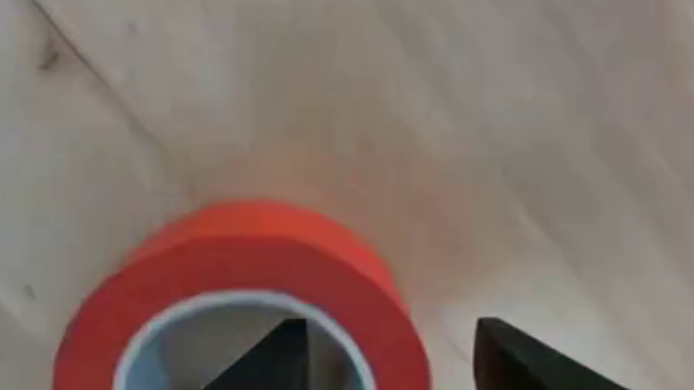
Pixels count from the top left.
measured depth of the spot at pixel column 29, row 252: 0.113m
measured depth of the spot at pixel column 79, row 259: 0.114m
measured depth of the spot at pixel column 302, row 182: 0.113m
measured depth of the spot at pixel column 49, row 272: 0.114m
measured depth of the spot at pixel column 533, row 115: 0.112m
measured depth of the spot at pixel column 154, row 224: 0.113m
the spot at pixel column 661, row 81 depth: 0.112m
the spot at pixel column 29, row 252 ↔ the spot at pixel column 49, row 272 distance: 0.005m
